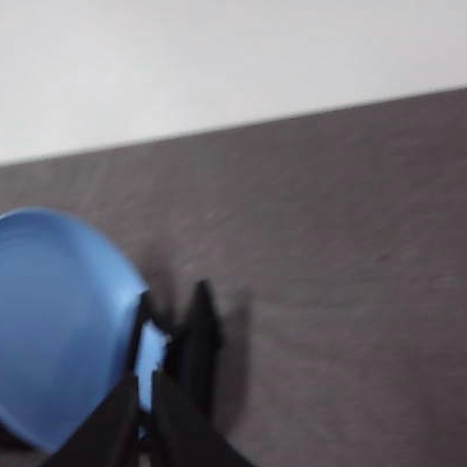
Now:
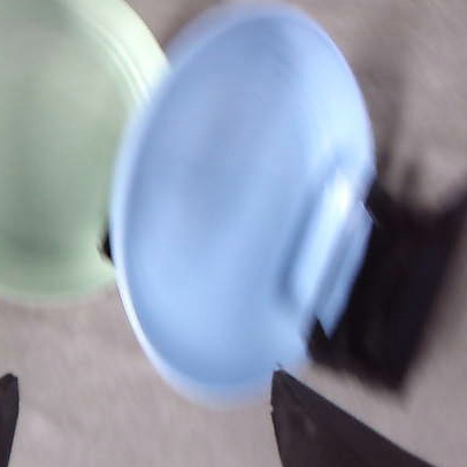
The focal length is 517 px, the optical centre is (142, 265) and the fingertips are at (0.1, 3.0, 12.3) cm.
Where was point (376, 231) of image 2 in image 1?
[170, 343]
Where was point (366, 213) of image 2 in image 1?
[156, 330]
